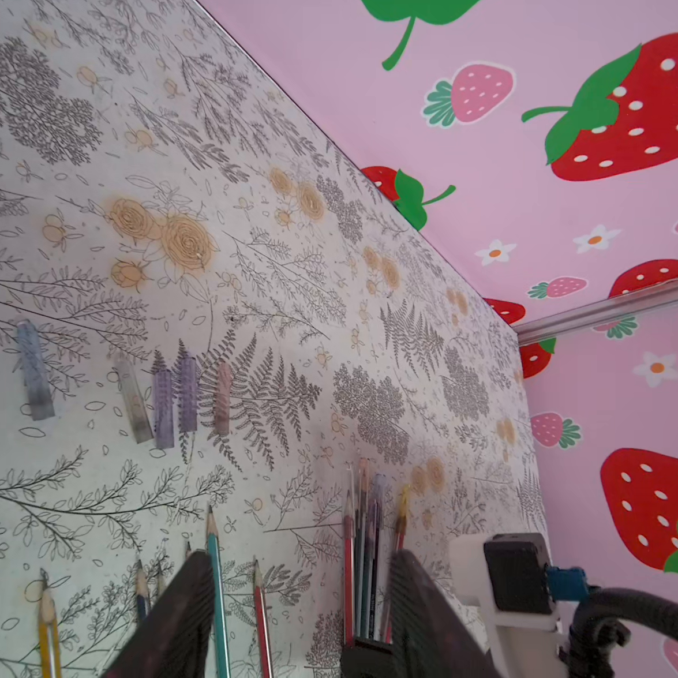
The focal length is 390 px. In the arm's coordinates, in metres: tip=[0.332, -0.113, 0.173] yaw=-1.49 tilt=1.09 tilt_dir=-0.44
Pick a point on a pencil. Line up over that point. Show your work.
Pencil: pixel (210, 525)
Spot straight below the gripper: (95, 544)
Offset right in the picture ≈ 0.066 m
Offset up in the picture ≈ 0.009 m
Picture right, in the arm's axes = (cos(yaw), sin(yaw)) = (cos(-1.49), sin(-1.49)) = (0.081, -0.997)
Picture up, in the arm's axes = (-sin(yaw), cos(yaw)) = (0.997, 0.081)
Move = offset right · picture right + offset up · picture up = 0.066 · (0.081, -0.997) + 0.009 · (0.997, 0.081) = (0.014, -0.065) m
Goal = tip + move = (0.332, -0.113) + (0.014, -0.065) = (0.346, -0.178) m
Length of the move = √(0.014² + (-0.065)²) = 0.066 m
Lined up before moving (within 0.02 m)? 0.066 ≥ 0.02, so no
